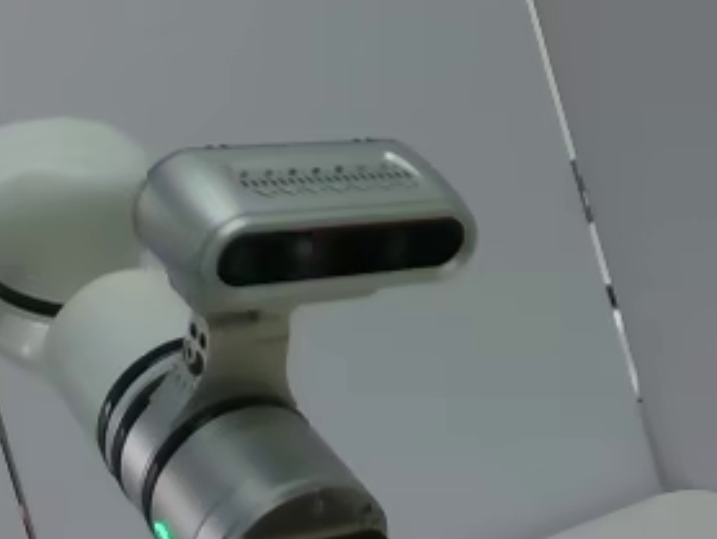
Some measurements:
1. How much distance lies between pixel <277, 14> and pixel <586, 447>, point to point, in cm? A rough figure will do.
My estimate is 35 cm.
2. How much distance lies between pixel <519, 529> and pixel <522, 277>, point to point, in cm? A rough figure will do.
My estimate is 16 cm.
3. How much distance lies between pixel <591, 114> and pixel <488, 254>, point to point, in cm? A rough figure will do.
My estimate is 11 cm.
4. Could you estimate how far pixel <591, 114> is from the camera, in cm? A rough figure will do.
I'd say 101 cm.
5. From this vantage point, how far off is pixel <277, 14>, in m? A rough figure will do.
The depth is 0.97 m.
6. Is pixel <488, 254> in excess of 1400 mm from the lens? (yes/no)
No.
